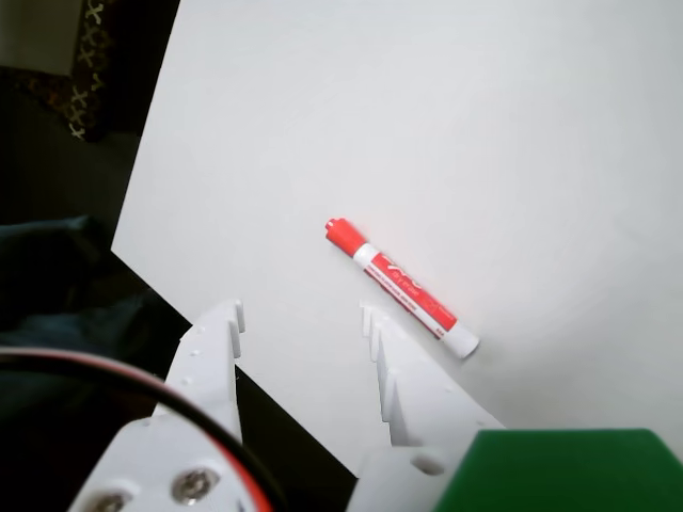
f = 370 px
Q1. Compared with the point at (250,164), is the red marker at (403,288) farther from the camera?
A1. no

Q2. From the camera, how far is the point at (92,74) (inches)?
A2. about 22.4 in

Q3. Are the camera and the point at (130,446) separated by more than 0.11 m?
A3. no

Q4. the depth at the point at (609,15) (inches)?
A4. about 6.7 in

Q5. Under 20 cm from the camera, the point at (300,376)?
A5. no

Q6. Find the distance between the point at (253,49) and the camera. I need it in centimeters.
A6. about 26.0 cm

